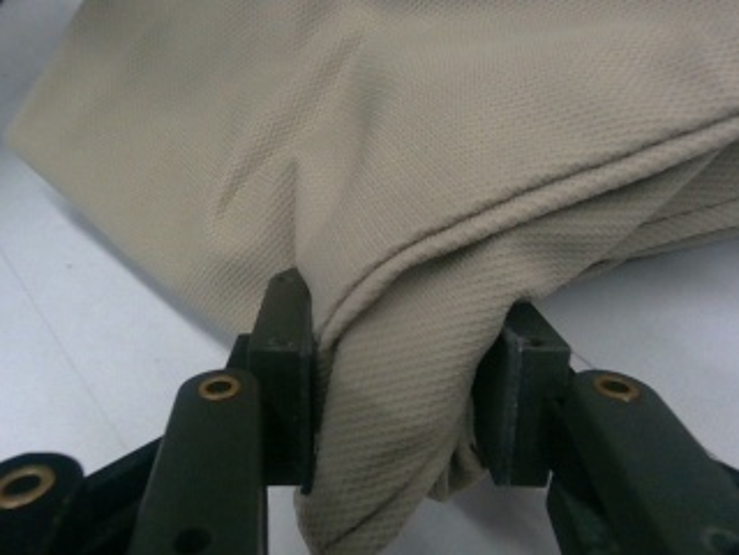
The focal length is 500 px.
Q: Is it the case that the beige cloth at (451, 174) is closer to the camera than the surface at (197, 336)? (Y/N)
A: Y
Q: Tell which is farther away: the surface at (114, 526) or the surface at (40, 121).
A: The surface at (40, 121)
Q: what depth is the surface at (368, 123) at
Give it in mm.
A: 97 mm
Q: Distance of the surface at (735, 530) relative to the surface at (659, 299) (mm)?
A: 78 mm
